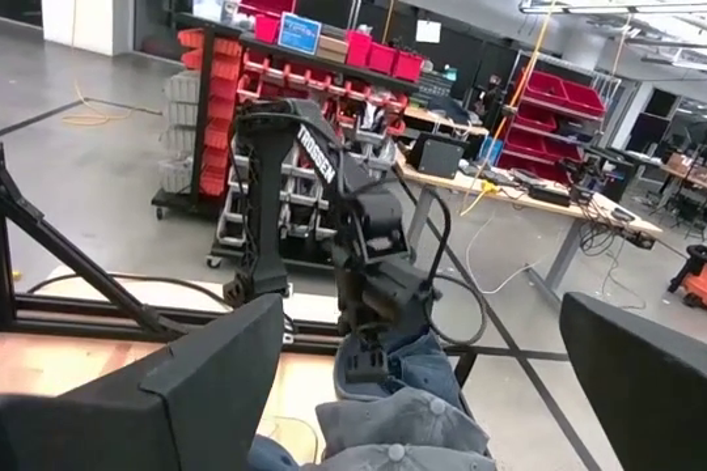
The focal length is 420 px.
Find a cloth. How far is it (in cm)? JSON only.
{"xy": [410, 419], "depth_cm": 43.3}
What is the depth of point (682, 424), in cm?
6.8
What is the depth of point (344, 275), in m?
0.510
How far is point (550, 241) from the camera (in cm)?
426.9
